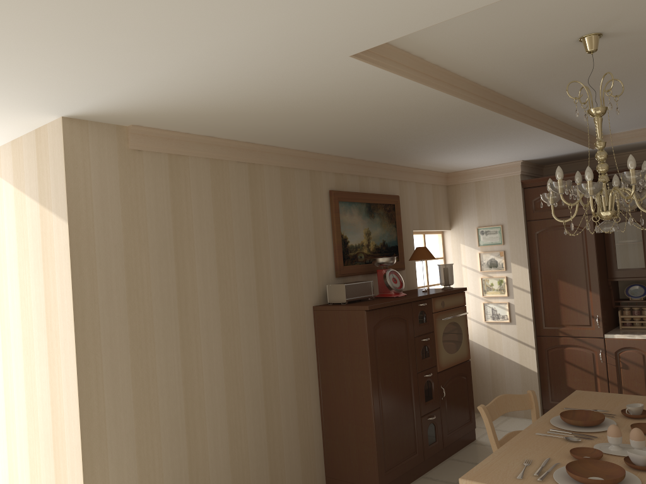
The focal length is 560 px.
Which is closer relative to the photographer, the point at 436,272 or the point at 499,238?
the point at 499,238

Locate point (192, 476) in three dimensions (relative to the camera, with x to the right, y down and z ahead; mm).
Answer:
(-753, 1355, 3236)

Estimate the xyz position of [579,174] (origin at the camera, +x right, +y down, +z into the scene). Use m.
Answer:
(1.24, -0.33, 2.71)

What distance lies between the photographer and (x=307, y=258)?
4.14 metres

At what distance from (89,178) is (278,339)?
65.0 inches

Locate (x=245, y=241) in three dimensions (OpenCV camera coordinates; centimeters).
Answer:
(-51, 0, 369)

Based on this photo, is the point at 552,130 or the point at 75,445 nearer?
the point at 75,445

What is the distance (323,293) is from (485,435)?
7.03ft

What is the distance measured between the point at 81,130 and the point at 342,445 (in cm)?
269

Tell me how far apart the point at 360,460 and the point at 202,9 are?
3.16 m

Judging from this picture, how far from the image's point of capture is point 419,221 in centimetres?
542

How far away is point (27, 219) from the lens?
3102 millimetres

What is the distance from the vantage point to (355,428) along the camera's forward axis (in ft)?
12.8

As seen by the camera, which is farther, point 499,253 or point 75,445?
point 499,253

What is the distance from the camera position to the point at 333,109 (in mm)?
3069

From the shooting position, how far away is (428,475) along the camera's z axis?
4.23 metres

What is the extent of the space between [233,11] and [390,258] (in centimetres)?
292

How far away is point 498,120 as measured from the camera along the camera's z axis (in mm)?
3624

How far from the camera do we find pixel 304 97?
280 cm

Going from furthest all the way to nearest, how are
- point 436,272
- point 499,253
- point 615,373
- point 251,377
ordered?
point 436,272 > point 499,253 > point 615,373 > point 251,377

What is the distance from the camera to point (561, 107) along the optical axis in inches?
150

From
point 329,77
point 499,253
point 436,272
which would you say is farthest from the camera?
point 436,272

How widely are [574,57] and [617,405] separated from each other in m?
1.86
